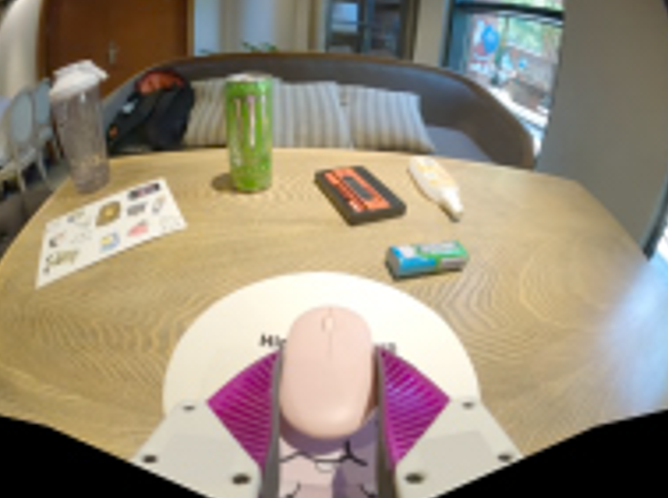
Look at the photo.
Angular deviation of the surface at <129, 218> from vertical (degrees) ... 89
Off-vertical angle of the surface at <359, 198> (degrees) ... 88
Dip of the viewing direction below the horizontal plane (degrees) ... 40
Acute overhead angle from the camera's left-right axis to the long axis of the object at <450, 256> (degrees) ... 14
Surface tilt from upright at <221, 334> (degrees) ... 90
